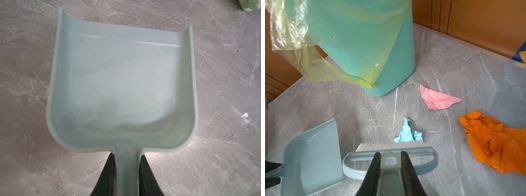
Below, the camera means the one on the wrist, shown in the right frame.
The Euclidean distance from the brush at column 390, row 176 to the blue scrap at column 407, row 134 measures 20.8 cm.
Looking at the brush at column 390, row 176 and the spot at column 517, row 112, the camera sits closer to the brush at column 390, row 176.
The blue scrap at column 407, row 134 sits 27.1 cm from the camera.
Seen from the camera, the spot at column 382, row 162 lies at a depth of 8.1 cm.
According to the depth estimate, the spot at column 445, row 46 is 36.5 cm from the camera.
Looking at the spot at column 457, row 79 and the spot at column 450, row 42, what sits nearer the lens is the spot at column 457, row 79.
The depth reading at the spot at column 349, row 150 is 29.5 cm.
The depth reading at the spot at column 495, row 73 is 28.6 cm.
